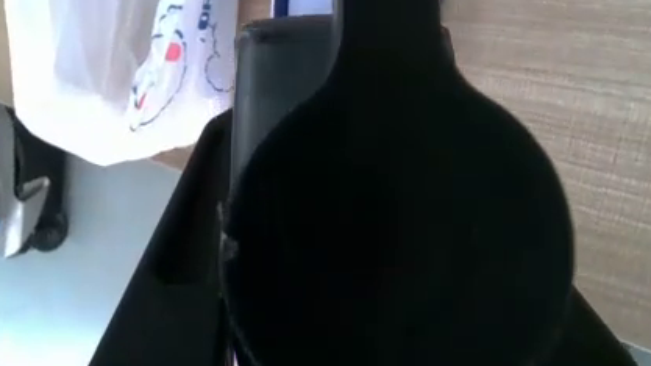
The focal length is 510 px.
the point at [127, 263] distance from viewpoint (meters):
1.62
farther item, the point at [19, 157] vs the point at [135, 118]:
point at [19, 157]
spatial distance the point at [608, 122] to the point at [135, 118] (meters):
0.31
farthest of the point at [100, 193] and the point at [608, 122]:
point at [100, 193]
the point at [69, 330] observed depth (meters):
1.77
